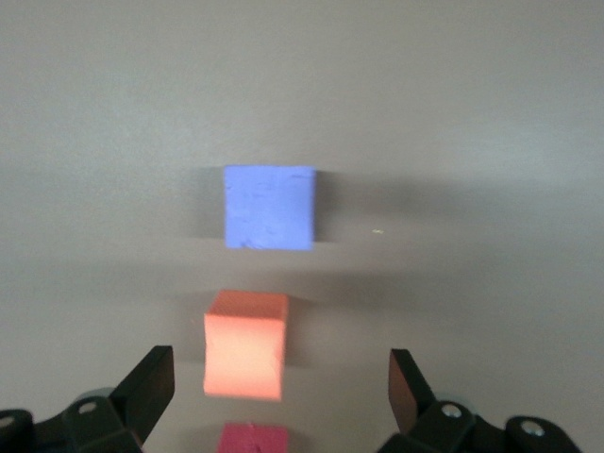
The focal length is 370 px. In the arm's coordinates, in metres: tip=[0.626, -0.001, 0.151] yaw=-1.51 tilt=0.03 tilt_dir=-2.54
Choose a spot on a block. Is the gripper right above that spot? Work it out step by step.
Block: at (269, 200)
Going straight down, the gripper lands at: (290, 280)
Offset right in the picture ~ -0.012 m
Offset up in the picture ~ 0.072 m
Picture right, in the arm's axes = (cos(yaw), sin(yaw)) = (cos(-1.51), sin(-1.51)) = (0.061, -0.998)
Picture up, in the arm's axes = (-sin(yaw), cos(yaw)) = (0.998, 0.061)
Move = offset right * picture right + offset up * picture up = -0.012 * (0.061, -0.998) + 0.072 * (0.998, 0.061) = (0.071, 0.016) m
Goal = tip + move = (0.626, -0.001) + (0.071, 0.016) = (0.697, 0.015) m
Distance to move = sqrt(0.071**2 + 0.016**2) = 0.073 m
Lined up (within 0.02 m)? 0.073 >= 0.02, so no
